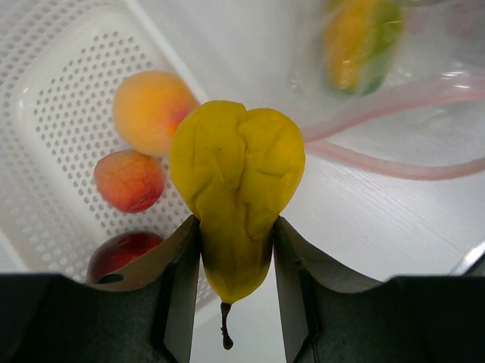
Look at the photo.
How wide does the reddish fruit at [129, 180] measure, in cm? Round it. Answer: Something like 6 cm.
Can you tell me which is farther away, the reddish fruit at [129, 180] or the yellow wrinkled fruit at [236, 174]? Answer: I'd go with the reddish fruit.
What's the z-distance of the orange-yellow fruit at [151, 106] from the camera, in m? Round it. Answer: I'd say 0.24 m.
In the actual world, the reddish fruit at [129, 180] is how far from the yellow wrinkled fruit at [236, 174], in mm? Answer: About 189 mm, straight-line.
